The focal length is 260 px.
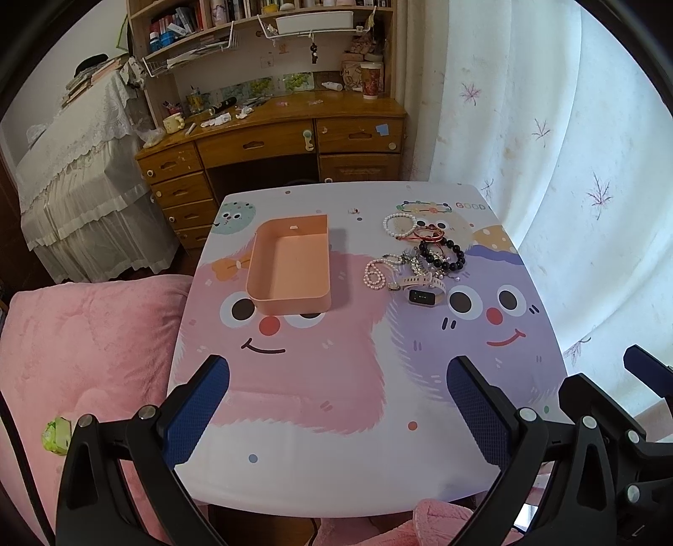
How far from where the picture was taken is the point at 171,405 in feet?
0.225

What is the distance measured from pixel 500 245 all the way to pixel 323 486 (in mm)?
541

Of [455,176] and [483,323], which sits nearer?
[483,323]

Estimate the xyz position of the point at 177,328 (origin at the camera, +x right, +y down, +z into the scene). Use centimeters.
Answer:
(-42.4, 11.8, 59.8)

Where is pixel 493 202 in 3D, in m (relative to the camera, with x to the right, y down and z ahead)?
(0.388, -0.201, 0.527)

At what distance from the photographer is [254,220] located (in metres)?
0.538

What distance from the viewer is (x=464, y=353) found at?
1.125 feet

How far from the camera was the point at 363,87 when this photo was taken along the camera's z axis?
0.867m

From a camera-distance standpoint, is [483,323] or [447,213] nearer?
[483,323]

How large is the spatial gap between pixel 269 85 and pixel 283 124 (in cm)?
57.1

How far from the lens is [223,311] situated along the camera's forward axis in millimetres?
406

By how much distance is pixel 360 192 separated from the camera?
57.7 centimetres

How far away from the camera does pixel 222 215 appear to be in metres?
0.560

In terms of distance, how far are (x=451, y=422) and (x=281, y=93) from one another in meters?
1.546

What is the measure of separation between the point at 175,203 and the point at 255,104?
61.5 centimetres

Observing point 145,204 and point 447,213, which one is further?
point 145,204

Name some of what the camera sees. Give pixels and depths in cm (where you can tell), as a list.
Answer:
- counter (337, 462): 26.9 cm
- wooden desk (269, 139): 86.1 cm
- white curtain (568, 126)
- red bangle (425, 233)
- pale watch (423, 294): 39.7 cm
- black bead bracelet (444, 254)

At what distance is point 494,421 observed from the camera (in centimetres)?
6.6
